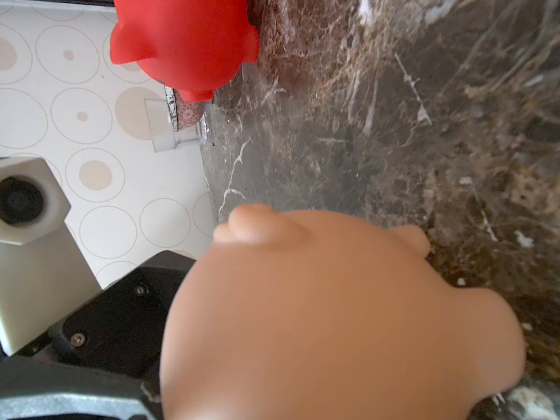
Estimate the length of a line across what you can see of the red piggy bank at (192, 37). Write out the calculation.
Real span ≈ 10.9 cm
Edge pixels: (111, 37), (258, 37)
Apparent span = 258 - 111 = 147 px
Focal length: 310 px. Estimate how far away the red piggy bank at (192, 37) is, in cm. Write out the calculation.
Depth = focal length · real span / apparent span = 310 · 10.9 / 147 = 23.0 cm
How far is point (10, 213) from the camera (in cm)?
13.9
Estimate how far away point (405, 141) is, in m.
0.136
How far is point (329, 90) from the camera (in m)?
0.181
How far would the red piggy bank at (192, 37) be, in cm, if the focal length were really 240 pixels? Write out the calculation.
Depth = focal length · real span / apparent span = 240 · 10.9 / 147 = 17.8 cm
